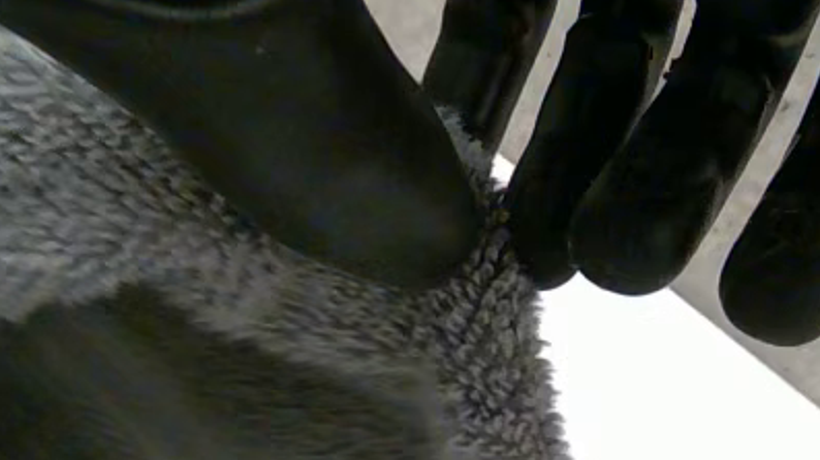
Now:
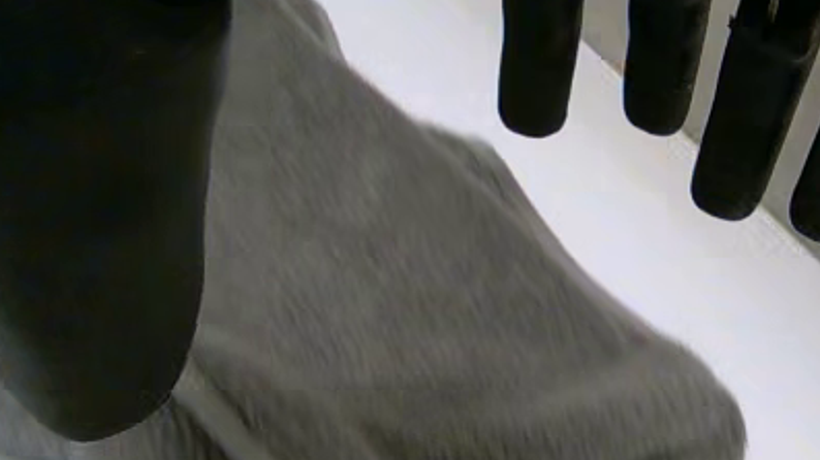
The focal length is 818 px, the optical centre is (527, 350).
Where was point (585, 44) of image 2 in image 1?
hidden
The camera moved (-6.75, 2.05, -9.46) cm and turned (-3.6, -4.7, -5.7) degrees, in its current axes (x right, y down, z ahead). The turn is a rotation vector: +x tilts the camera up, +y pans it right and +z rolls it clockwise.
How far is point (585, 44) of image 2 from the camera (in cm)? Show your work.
Match in image 1: hidden, so can't triangulate
Depth by eye ≈ 77.8 cm
